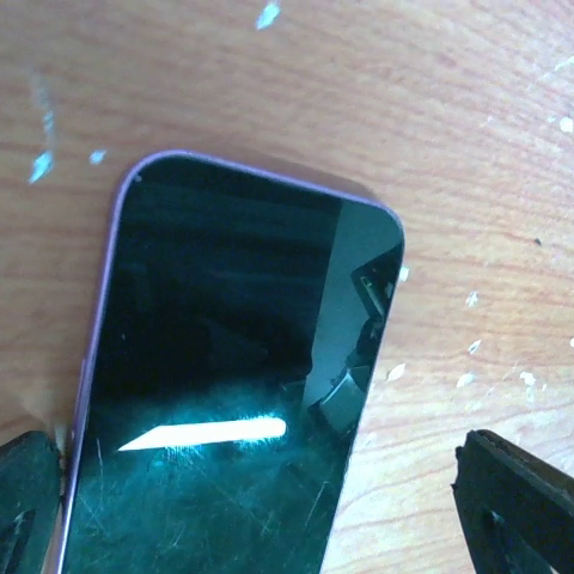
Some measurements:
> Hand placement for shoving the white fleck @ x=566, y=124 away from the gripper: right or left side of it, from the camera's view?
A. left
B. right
A
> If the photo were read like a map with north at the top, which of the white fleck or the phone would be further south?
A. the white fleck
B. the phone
B
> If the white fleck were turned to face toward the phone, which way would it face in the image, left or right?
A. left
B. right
A
